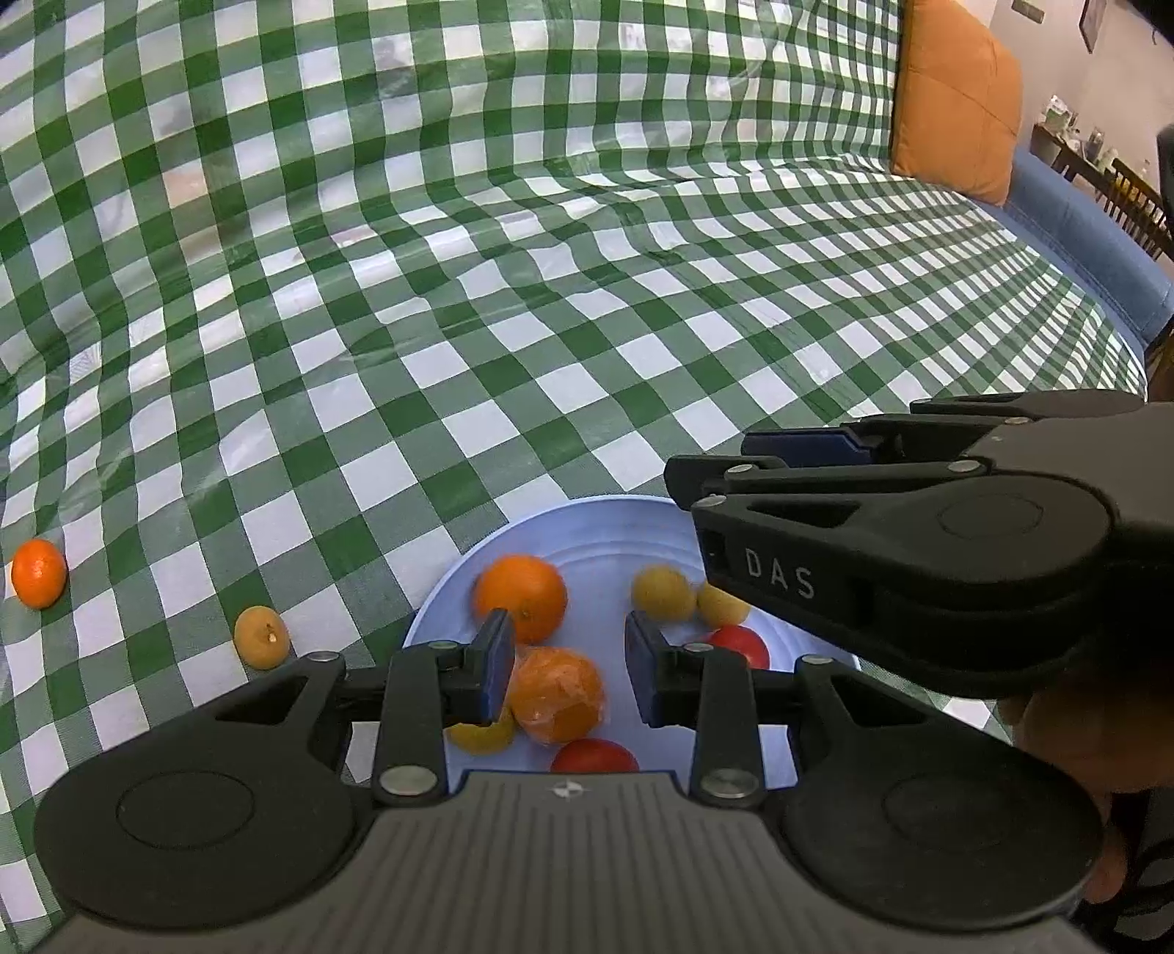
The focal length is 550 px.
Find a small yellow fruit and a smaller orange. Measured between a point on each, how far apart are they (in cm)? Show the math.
Small yellow fruit: at (662, 591), depth ≈ 23.9 cm
Smaller orange: at (523, 584), depth ≈ 21.8 cm
Offset across the image ≈ 6.0 cm
Depth offset = 23.9 - 21.8 = 2.1 cm
Distance = √(offset across the image² + depth offset²) = √(6.0² + 2.1²) = 6.4 cm
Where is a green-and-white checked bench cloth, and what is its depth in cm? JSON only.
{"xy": [352, 286], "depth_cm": 35.3}
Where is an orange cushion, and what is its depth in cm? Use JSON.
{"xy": [963, 107], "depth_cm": 61.3}
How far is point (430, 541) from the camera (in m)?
0.258
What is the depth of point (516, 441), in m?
0.296
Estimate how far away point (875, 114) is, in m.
0.648
